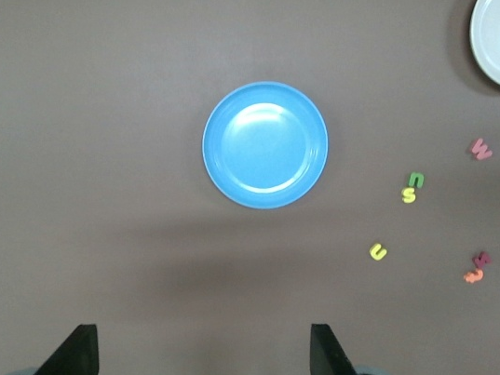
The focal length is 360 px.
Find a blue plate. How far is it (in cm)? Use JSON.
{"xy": [265, 140], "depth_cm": 58.3}
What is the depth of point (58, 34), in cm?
55.8
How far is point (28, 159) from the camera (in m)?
0.591
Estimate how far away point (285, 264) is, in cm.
62.6
